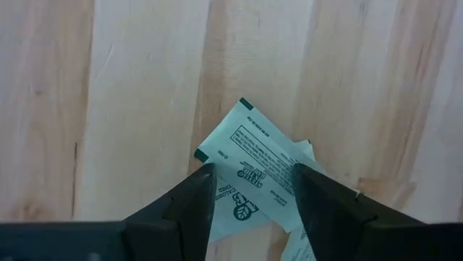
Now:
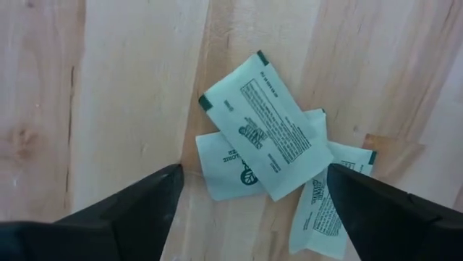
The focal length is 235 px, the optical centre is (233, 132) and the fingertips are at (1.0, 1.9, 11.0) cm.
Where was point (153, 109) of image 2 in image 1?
[153, 172]
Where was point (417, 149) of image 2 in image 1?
[409, 189]
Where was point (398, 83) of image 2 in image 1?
[384, 125]
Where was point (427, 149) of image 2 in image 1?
[417, 188]
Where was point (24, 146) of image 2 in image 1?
[29, 219]
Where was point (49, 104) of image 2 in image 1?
[53, 179]
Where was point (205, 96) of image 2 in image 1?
[200, 149]
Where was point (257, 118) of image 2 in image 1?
[252, 160]
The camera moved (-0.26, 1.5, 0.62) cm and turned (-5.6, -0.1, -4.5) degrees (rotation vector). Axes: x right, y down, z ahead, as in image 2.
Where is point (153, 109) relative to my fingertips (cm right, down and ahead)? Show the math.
Same point in image 1: (153, 172)
Lens distortion: small
Without the rotation = (153, 172) rotated by (5.6, 0.1, 4.5) degrees = (152, 142)
Shift in y = 142 - 109 = 33 px
Pixels from centre = 142 - 132 = 10 px
Depth = (focal length * move down - pixels from centre * move ahead) / shift = (235 * 1.5 - 10 * 0.62) / 33 = (352.5 - 6.2) / 33 = 346.3 / 33 = 10.5 cm
Right of the camera = (x - centre x) * depth / focal length = (153 - 233) * 10.5 / 235 = -3.6 cm
Down from the camera = (y - centre y) * depth / focal length = (109 - 132) * 10.5 / 235 = -1.0 cm
Offset = (right, down, depth) - fingertips = (-3.6, -1.0, 10.5) - (1.0, 1.9, 11.0) = (-4.6, -2.9, -0.5) cm
Between the fingers? no
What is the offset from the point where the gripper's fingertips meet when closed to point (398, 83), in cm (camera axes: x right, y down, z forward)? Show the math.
Same point in image 1: (384, 125)
Lens distortion: small
Without the rotation = (384, 125) rotated by (5.6, 0.1, 4.5) degrees = (386, 114)
Shift in y = 114 - 83 = 31 px
Pixels from centre = 114 - 132 = -18 px
Depth = (focal length * move down - pixels from centre * move ahead) / shift = (235 * 1.5 - (-18) * 0.62) / 31 = (352.5 - (-11.16)) / 31 = 363.66 / 31 = 11.7 cm
Right of the camera = (x - centre x) * depth / focal length = (398 - 233) * 11.7 / 235 = 8.2 cm
Down from the camera = (y - centre y) * depth / focal length = (83 - 132) * 11.7 / 235 = -2.4 cm
Offset = (right, down, depth) - fingertips = (8.2, -2.4, 11.7) - (1.0, 1.9, 11.0) = (7.2, -4.3, 0.7) cm
Between the fingers? no
